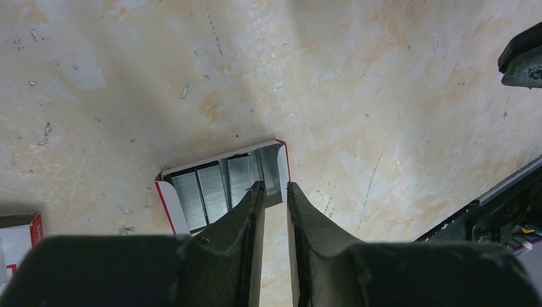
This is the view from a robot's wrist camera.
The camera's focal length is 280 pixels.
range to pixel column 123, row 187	14 cm
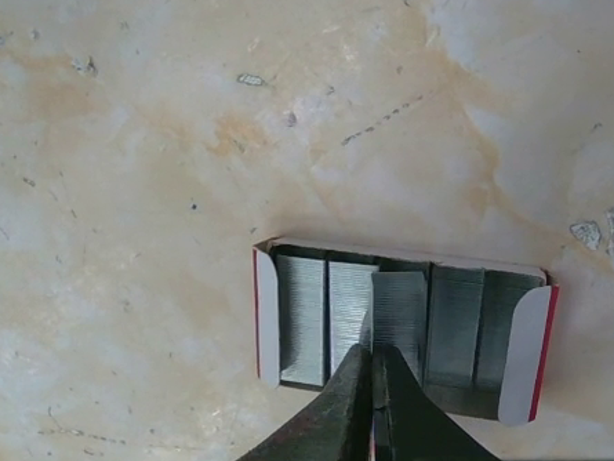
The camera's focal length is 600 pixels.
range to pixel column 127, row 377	19 cm
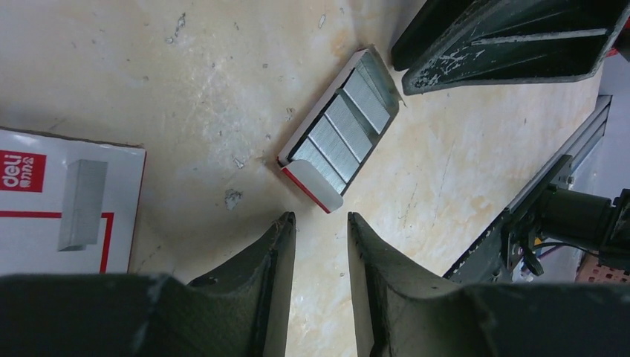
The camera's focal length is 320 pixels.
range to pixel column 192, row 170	12 cm
